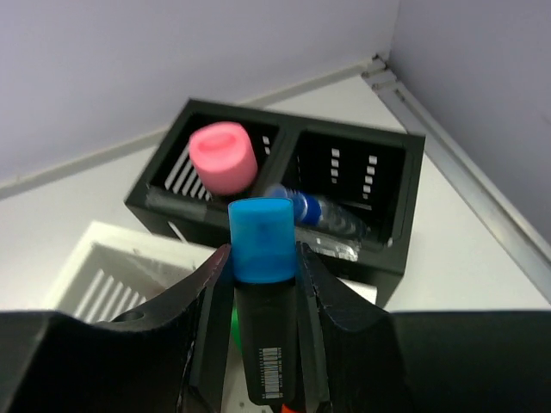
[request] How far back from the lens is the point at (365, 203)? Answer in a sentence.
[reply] The camera sees the point at (365, 203) at a depth of 29.9 centimetres.
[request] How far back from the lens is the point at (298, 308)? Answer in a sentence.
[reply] The camera sees the point at (298, 308) at a depth of 13.1 centimetres.
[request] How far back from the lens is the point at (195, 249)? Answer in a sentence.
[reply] The camera sees the point at (195, 249) at a depth of 20.4 centimetres.
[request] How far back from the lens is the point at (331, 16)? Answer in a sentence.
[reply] The camera sees the point at (331, 16) at a depth of 42.5 centimetres.
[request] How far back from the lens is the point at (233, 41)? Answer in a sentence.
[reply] The camera sees the point at (233, 41) at a depth of 40.3 centimetres.
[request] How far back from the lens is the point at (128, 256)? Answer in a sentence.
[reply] The camera sees the point at (128, 256) at a depth of 21.6 centimetres.
